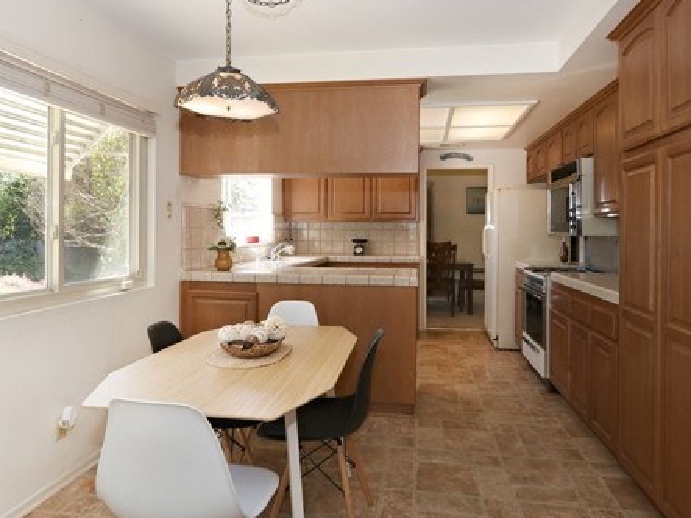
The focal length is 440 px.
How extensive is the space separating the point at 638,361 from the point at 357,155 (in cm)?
195

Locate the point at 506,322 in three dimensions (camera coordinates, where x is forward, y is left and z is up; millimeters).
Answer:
(4712, -1718, -665)

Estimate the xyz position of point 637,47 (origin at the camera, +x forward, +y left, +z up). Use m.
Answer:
(1.99, -1.36, 0.98)

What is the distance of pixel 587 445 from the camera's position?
2.61m

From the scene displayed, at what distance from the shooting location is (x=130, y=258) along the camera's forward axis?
278cm

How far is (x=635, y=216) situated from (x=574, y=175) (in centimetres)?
157

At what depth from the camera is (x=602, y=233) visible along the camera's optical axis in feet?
11.1

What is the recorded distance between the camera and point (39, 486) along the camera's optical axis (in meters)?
2.08

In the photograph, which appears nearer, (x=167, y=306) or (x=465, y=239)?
(x=167, y=306)

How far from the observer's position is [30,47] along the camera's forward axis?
1.88m

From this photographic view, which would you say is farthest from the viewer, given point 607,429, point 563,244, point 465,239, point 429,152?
point 465,239

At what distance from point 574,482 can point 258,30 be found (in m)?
3.01

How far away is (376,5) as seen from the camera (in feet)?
7.44

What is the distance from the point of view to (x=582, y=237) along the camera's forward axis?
3994mm

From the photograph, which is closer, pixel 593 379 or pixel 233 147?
pixel 593 379

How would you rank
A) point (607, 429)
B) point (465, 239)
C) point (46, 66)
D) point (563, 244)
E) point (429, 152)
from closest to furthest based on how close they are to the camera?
point (46, 66), point (607, 429), point (563, 244), point (429, 152), point (465, 239)

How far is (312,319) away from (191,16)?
6.09ft

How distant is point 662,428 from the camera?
1840 millimetres

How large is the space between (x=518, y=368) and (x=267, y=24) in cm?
350

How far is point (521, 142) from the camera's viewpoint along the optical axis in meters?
5.04

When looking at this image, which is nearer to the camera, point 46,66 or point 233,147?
point 46,66

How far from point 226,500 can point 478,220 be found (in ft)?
26.8

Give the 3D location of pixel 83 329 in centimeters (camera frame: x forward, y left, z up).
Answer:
(229, 136, -36)
